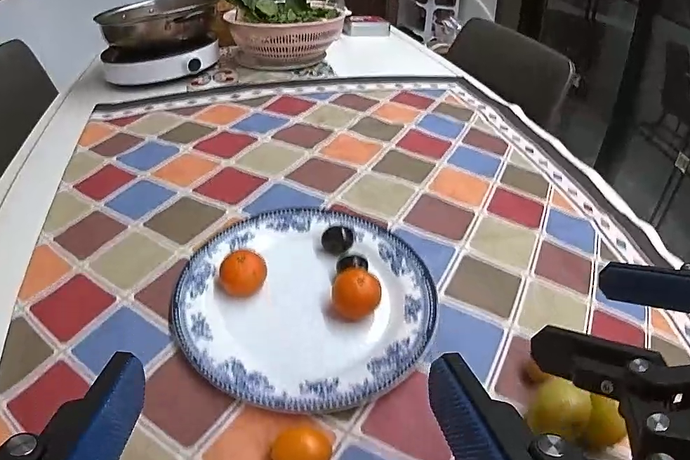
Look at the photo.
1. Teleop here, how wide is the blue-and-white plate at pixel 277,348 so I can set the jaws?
about 21.8 cm
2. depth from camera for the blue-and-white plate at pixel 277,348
about 32.7 cm
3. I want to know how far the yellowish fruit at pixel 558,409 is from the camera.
about 23.1 cm
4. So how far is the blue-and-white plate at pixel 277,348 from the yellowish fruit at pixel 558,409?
about 21.3 cm
